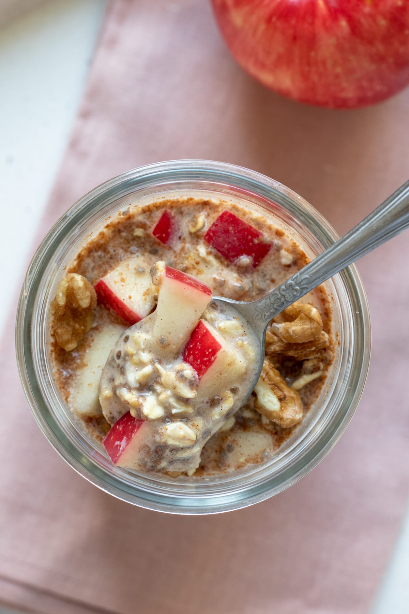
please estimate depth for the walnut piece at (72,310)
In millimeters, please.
268 millimeters.

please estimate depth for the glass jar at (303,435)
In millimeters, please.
274 millimeters.

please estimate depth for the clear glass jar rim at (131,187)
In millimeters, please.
272 millimeters.

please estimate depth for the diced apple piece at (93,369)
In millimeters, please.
272 millimeters.

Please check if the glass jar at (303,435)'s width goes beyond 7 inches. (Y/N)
N.

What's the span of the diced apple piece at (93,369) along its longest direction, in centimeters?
3.0 centimeters.

